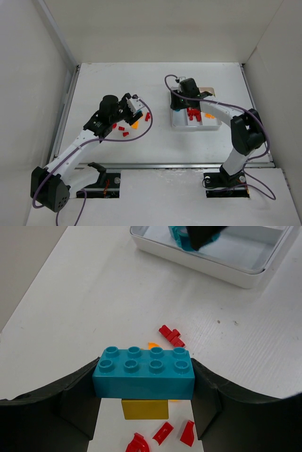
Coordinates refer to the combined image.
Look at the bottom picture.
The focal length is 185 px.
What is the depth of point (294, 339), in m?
0.275
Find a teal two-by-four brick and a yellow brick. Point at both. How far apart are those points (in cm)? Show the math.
Teal two-by-four brick: pixel (144, 372), depth ≈ 11.6 cm
Yellow brick: pixel (144, 409), depth ≈ 12.8 cm
Gap across the image ≈ 2.8 cm
Depth gap = 12.8 − 11.6 = 1.2 cm
Straight-line distance = √(gap across the image² + depth gap²) = √(2.8² + 1.2²) = 3.0 cm
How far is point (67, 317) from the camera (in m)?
0.432
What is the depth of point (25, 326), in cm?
47.2
